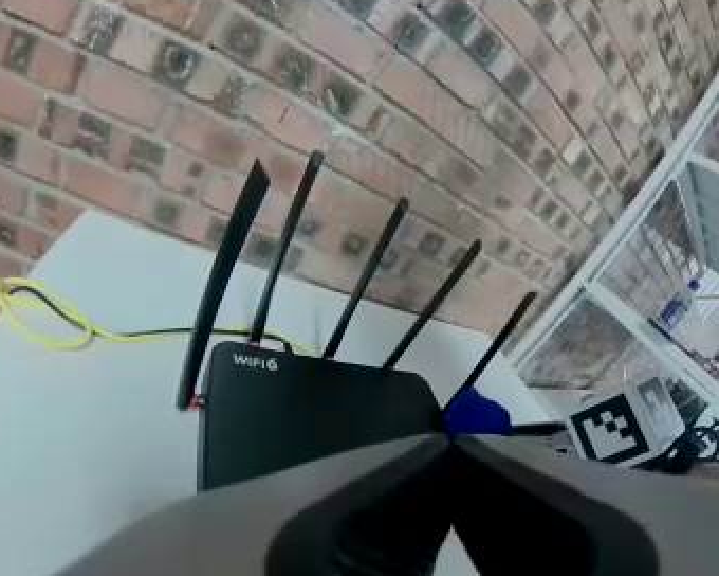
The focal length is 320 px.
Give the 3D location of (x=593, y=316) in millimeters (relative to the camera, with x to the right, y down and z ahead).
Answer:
(806, 113, 914)

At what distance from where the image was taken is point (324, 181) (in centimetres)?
45.8

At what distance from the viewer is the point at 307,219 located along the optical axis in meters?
0.487

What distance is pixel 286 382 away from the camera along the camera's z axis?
30.0 centimetres

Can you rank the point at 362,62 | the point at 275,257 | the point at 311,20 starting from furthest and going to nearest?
the point at 362,62, the point at 311,20, the point at 275,257

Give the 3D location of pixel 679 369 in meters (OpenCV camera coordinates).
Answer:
(0.672, 0.195, 0.456)

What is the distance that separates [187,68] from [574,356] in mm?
1374

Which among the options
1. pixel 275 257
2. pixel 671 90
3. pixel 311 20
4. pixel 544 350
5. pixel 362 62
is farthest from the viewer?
pixel 544 350

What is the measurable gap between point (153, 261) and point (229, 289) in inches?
4.08

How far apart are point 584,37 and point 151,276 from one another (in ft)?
2.484

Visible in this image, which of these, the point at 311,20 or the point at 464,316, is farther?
the point at 464,316

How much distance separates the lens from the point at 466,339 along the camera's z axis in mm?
685

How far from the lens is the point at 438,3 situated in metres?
0.330

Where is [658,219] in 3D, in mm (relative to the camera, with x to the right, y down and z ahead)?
(926, -215, 701)

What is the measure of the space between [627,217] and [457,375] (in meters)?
0.584

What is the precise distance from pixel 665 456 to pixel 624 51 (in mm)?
703

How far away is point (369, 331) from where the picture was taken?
1.739ft

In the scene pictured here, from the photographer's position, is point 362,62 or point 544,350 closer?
point 362,62

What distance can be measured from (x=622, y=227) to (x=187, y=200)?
893 mm

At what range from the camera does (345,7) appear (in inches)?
12.73

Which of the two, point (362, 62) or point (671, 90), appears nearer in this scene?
point (362, 62)

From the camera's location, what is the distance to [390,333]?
1.813ft

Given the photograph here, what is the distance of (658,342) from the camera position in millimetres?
500
